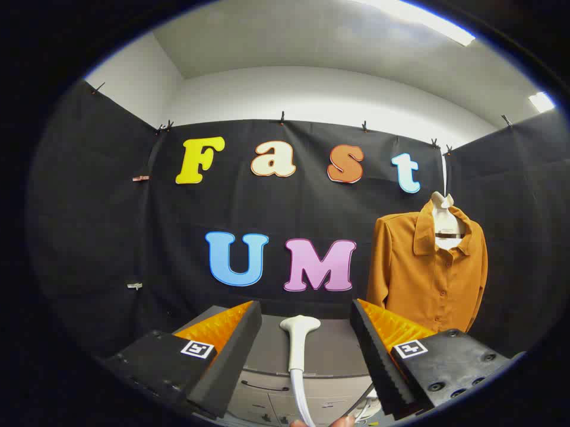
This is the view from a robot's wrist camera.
What depth does the camera see the point near (328,356) at in inches?
=> 13.2 in
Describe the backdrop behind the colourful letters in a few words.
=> Black fabric curtain
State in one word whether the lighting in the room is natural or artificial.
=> Artificial
Estimate, in the real 3D scene, the distance from the orange shirt near (428,273) to the steamer near (299,340). (Unit: inches)
=> 15.5 in
Straight-line distance, the spot at pixel (319,77) to the point near (328,356) in inches?
=> 73.0 in
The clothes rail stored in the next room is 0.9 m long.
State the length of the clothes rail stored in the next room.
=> 0.9 m
Determine whether the spot at pixel (456,133) is located at a distance greater than 20 in from the camera.
=> yes
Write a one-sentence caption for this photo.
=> A robot gripper faces colourful letters on a dark backdrop, with an orange shirt hanging to the right.
